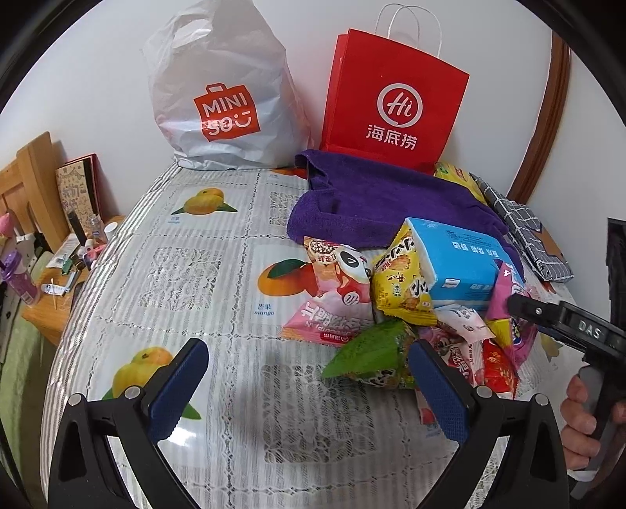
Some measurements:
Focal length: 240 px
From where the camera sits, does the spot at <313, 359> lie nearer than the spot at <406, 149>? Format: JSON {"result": true}
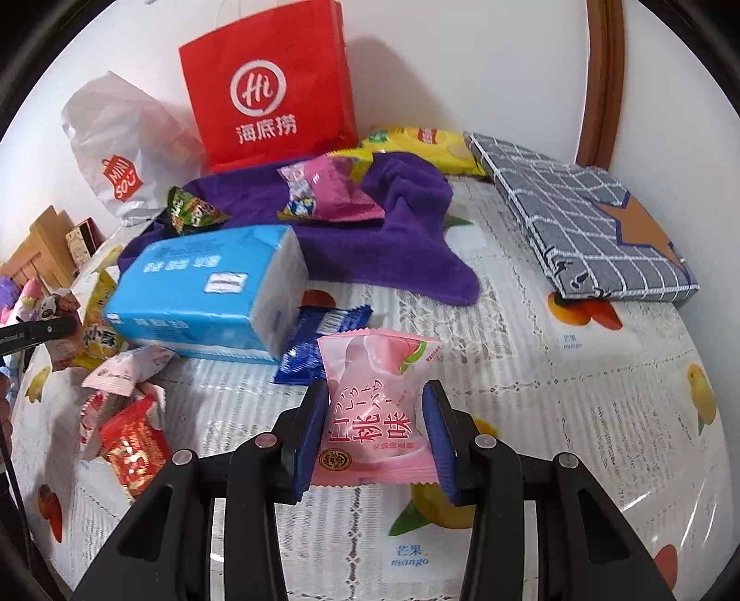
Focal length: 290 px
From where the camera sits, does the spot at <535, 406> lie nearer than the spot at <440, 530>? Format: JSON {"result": false}
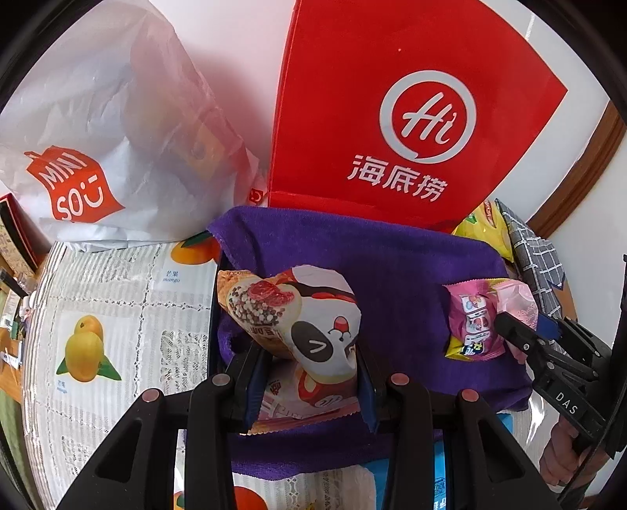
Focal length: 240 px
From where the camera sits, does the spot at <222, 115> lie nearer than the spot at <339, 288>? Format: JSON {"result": false}
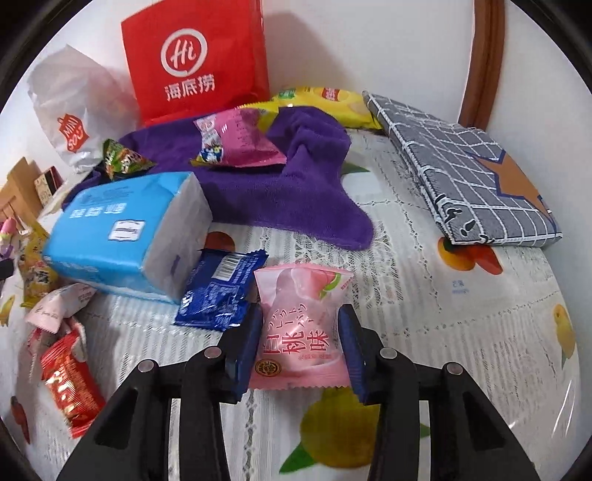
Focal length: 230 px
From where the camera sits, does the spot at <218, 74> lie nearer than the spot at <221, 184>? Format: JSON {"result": false}
